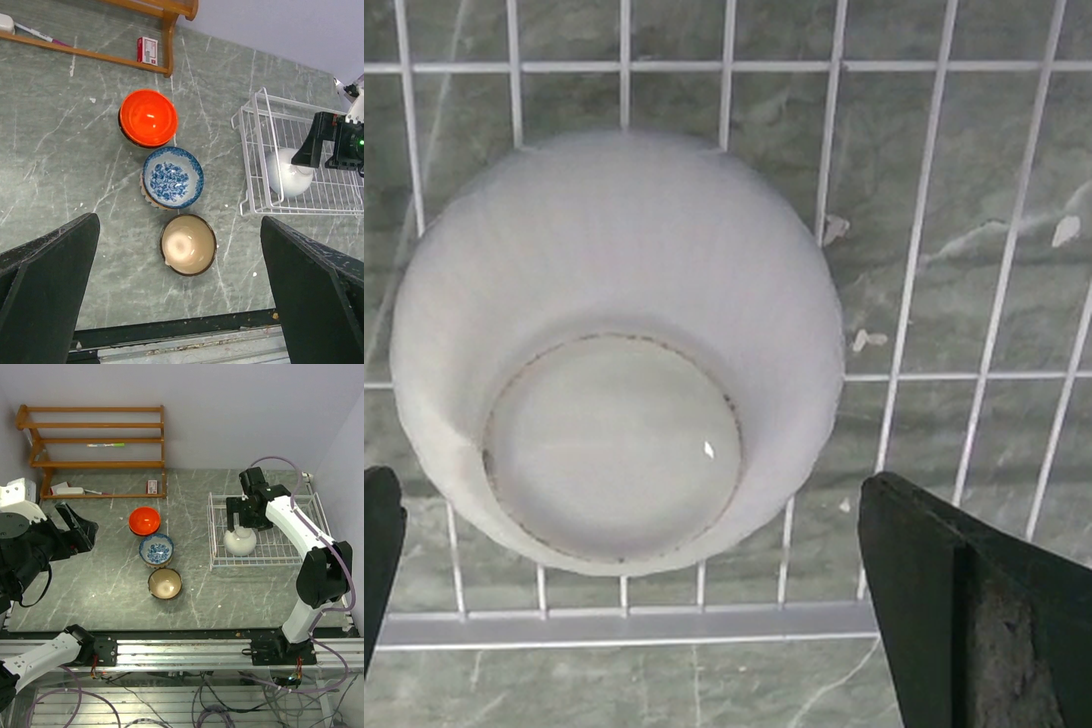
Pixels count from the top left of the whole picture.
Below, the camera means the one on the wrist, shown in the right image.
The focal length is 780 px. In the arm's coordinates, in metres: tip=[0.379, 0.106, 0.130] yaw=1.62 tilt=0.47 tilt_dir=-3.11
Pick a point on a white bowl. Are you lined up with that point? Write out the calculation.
White bowl: at (616, 348)
Spot straight below the gripper: (643, 455)
Error right in the picture ≈ -0.005 m
Error up in the picture ≈ 0.022 m
Picture right, in the arm's axes = (cos(yaw), sin(yaw)) = (cos(1.62), sin(1.62)) = (-0.049, 0.999)
Picture up, in the arm's axes = (-sin(yaw), cos(yaw)) = (-0.999, -0.049)
Move = error right × picture right + error up × picture up = -0.005 × (-0.049, 0.999) + 0.022 × (-0.999, -0.049) = (-0.022, -0.006) m
Target = tip + move = (0.379, 0.106) + (-0.022, -0.006) = (0.357, 0.100) m
Distance to move = √((-0.022)² + (-0.006)²) = 0.023 m
Lined up (within 0.02 m)? 0.023 ≥ 0.02, so no
